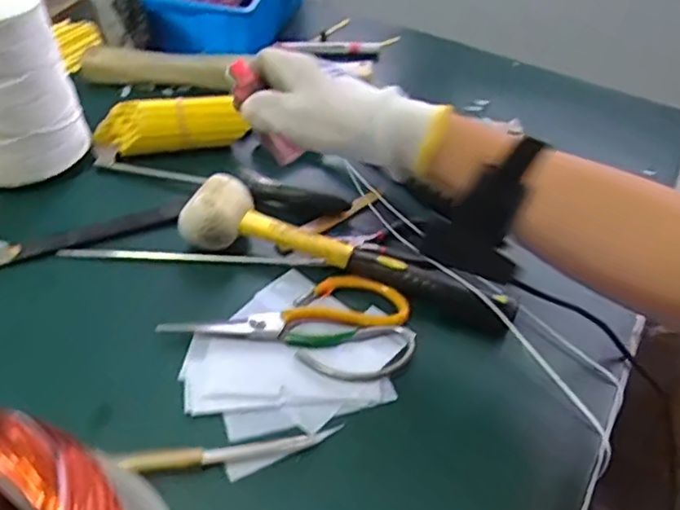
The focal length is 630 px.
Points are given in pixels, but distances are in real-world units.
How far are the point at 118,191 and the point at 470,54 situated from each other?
53.2 centimetres

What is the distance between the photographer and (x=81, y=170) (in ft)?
2.023

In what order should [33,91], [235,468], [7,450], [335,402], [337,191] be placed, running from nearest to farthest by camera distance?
[7,450] < [235,468] < [335,402] < [33,91] < [337,191]

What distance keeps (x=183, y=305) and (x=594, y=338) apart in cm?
32.5

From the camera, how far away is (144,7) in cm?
72.6

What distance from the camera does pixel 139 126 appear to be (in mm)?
618

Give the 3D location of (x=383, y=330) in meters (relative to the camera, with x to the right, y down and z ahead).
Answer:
(0.034, 0.058, 0.486)

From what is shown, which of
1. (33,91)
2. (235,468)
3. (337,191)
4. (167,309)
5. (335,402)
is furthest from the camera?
(337,191)

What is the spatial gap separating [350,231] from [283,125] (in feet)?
0.634

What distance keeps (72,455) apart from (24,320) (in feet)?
1.010

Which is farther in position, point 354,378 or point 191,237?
point 191,237

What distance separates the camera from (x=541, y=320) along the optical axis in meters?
0.505

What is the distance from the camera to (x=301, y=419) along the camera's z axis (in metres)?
0.432

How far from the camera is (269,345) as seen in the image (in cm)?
46.7

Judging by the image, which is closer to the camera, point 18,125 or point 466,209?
point 466,209

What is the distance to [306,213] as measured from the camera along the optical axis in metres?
0.600

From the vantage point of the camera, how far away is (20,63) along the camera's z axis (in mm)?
521

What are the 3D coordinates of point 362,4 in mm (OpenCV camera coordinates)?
(47, -527, 1318)

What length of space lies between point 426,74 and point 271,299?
56.9cm

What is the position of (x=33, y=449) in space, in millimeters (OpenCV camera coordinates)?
(-97, 61, 198)

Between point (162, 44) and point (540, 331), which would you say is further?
point (162, 44)

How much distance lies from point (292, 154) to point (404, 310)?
0.154 m

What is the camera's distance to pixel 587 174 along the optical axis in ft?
1.254
